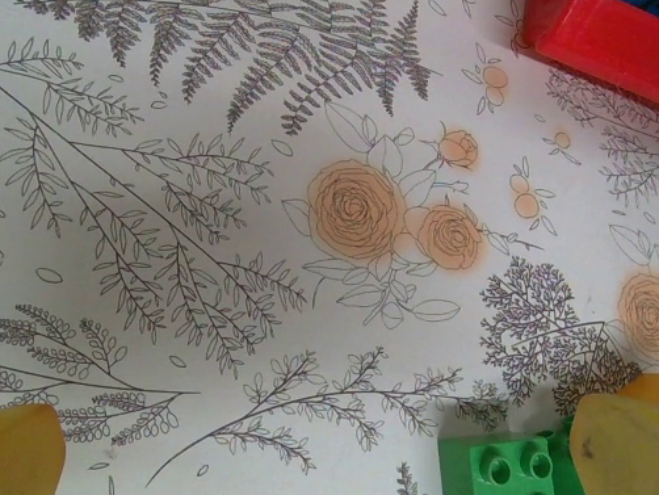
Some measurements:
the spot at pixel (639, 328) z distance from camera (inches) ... 9
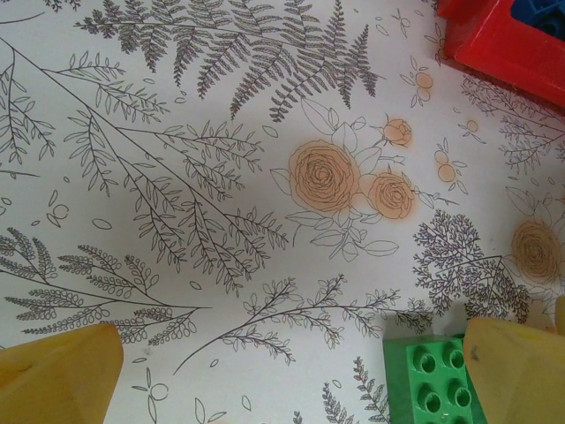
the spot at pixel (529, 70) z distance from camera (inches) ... 8
